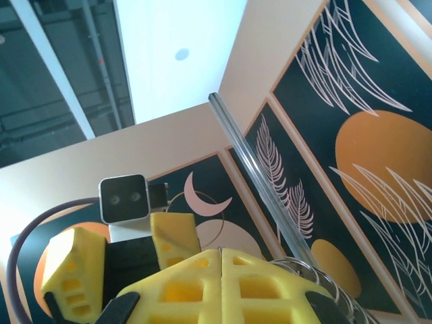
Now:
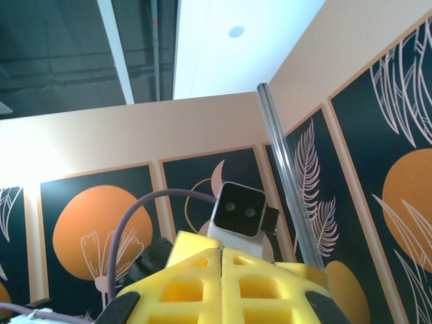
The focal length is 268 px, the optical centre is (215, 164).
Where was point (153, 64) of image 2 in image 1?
[109, 100]
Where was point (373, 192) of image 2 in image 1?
[329, 165]
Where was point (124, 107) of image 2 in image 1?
[83, 143]
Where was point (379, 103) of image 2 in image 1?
[311, 84]
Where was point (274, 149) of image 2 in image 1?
[237, 151]
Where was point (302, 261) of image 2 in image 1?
[289, 250]
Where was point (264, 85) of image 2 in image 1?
[214, 94]
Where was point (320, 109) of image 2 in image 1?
[266, 103]
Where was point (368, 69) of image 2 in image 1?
[294, 58]
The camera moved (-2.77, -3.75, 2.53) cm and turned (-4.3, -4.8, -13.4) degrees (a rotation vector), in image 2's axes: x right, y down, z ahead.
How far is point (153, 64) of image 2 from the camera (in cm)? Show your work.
Same point in image 1: (109, 100)
Lens distortion: small
Without the rotation = (109, 100) rotated by (4.3, 4.8, 13.4) degrees = (152, 60)
Disparity in y = 60 - 64 = -4 px, too small to triangulate
Depth by eye: about 273.2 cm
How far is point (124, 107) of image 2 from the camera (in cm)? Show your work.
Same point in image 1: (83, 143)
Lens distortion: small
Without the rotation = (83, 143) rotated by (4.3, 4.8, 13.4) degrees = (119, 97)
Disparity in y = 97 - 107 = -10 px
Pixels from centre = 97 - 164 = -67 px
Depth = (focal length * move down - pixels from centre * move ahead) / disparity = (268 * (-3.75) - (-67) * 2.53) / (-10) = (-1005 - (-169.51)) / (-10) = -835.49 / (-10) = 83.5 cm
